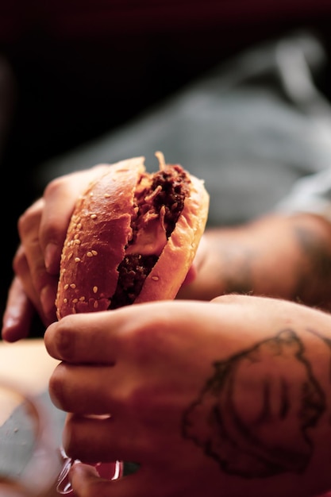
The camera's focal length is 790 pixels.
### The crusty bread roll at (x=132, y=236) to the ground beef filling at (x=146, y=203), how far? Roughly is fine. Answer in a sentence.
It's about 0.02 meters.

